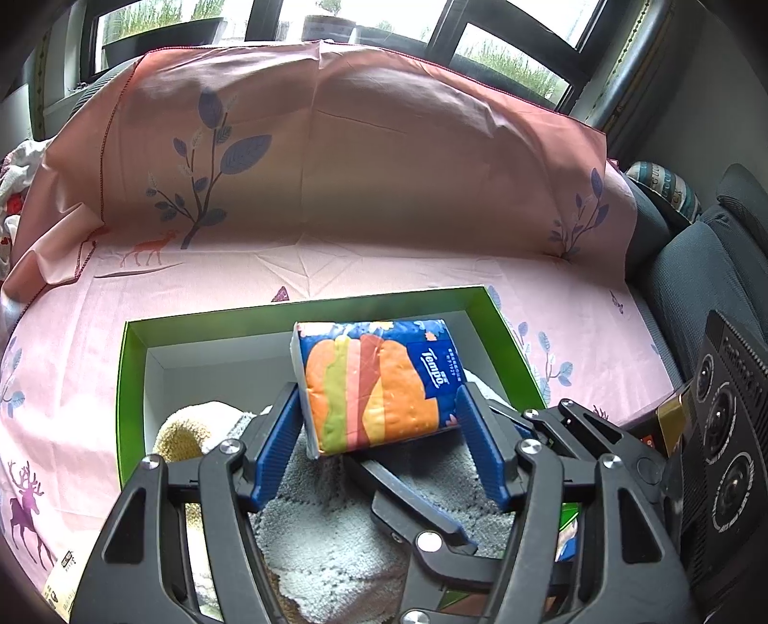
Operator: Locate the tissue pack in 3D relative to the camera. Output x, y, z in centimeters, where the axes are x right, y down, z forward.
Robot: (-0.1, 2.6, 10.8)
